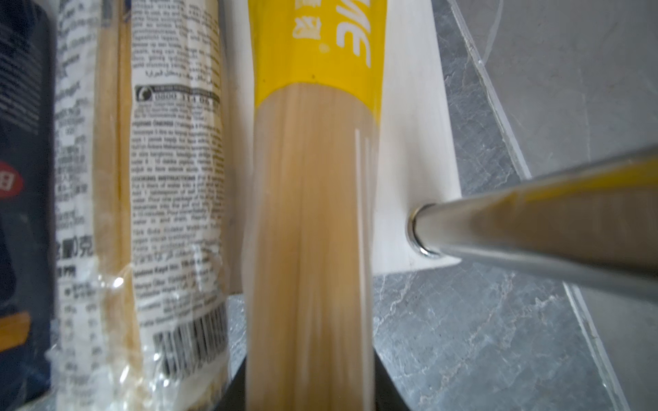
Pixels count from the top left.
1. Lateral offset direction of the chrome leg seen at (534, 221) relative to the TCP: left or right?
right
